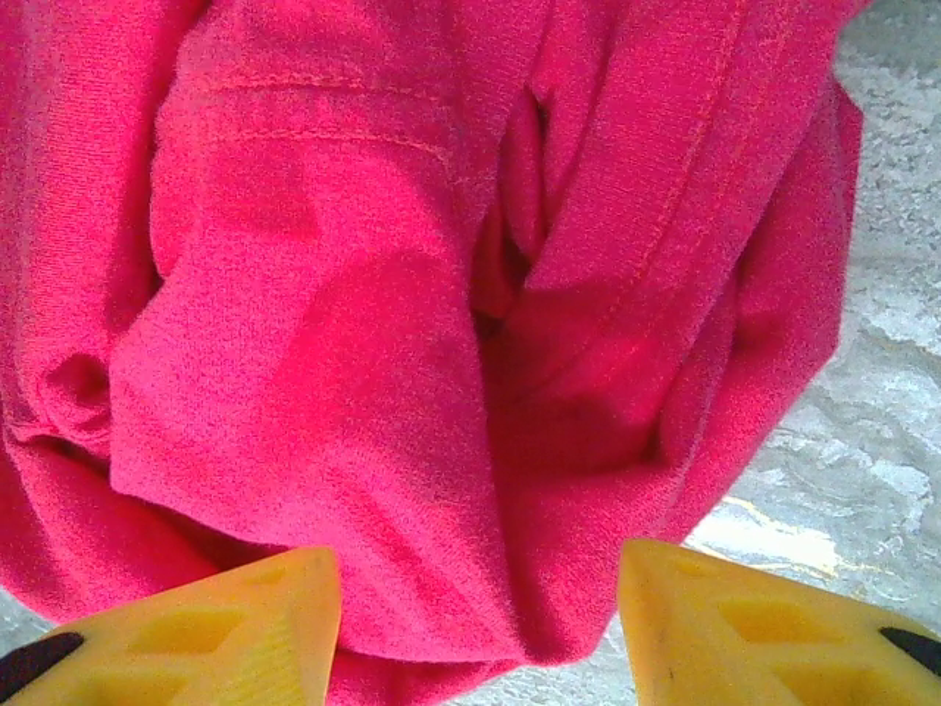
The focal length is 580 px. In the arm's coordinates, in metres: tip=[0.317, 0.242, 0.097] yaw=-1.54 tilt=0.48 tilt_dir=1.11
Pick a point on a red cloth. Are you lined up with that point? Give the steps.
Red cloth: at (449, 293)
Spot straight below the gripper: (533, 499)
Gap right in the image ~ -0.011 m
Gap up in the image ~ 0.043 m
Image right, in the arm's axes = (cos(yaw), sin(yaw)) = (cos(-1.54), sin(-1.54)) = (0.031, -1.000)
Image up, in the arm's axes = (-sin(yaw), cos(yaw)) = (1.000, 0.031)
Move = gap right * image right + gap up * image up = -0.011 * (0.031, -1.000) + 0.043 * (1.000, 0.031) = (0.043, 0.012) m
Goal = tip + move = (0.317, 0.242) + (0.043, 0.012) = (0.360, 0.254) m
Distance to move = sqrt(0.043**2 + 0.012**2) = 0.045 m
Lined up (within 0.02 m)? 0.045 >= 0.02, so no
